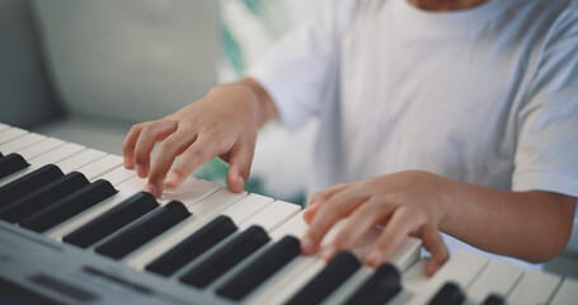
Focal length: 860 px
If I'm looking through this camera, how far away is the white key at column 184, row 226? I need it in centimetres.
Its depth is about 70.8 cm.

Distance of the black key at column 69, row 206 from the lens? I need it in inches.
It's roughly 28.5 in from the lens.

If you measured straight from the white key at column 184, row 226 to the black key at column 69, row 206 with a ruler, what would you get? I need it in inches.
That's roughly 4.0 in.

